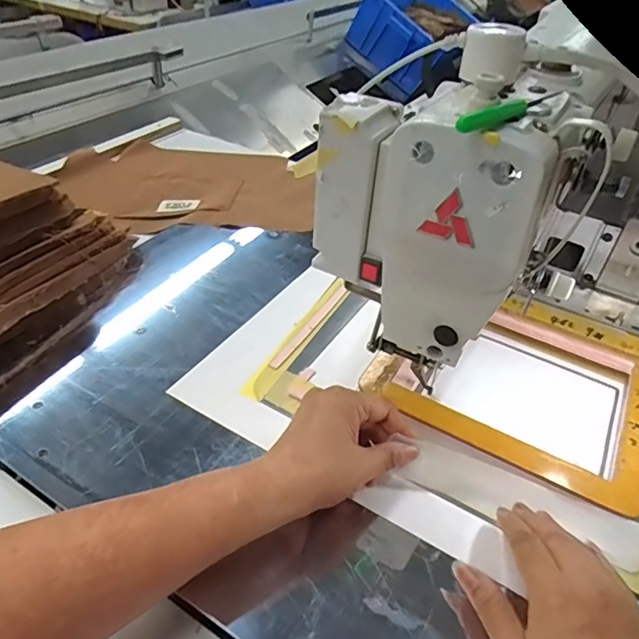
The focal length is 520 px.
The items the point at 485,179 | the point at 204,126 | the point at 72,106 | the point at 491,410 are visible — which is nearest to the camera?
the point at 485,179

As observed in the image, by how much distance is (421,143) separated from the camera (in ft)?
1.01

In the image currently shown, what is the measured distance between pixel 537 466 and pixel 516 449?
0.74 inches

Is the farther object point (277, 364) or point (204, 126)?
point (204, 126)

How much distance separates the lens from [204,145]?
3.089 feet

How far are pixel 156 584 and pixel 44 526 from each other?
70 mm

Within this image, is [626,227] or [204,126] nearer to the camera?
[626,227]

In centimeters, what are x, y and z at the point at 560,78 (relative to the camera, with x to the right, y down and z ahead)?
(17.8, -17.8, 38.1)

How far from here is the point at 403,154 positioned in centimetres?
31.7

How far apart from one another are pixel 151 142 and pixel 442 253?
0.76 metres

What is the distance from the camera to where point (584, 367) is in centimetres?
50.7

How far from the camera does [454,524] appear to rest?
0.39 meters

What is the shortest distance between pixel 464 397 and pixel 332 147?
0.893 ft

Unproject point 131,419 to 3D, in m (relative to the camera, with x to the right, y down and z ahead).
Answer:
(-0.161, 0.086, 0.443)

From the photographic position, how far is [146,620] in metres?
0.34

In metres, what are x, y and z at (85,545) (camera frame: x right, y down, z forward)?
(-0.124, 0.120, 0.274)

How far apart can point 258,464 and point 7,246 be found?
35.4 centimetres

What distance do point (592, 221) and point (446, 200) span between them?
1.018 feet

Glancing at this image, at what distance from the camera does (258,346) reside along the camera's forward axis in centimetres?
51.9

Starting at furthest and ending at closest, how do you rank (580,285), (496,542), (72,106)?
1. (72,106)
2. (580,285)
3. (496,542)

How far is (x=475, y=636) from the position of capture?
0.34 m

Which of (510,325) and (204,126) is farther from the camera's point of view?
(204,126)

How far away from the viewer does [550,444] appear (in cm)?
49.2
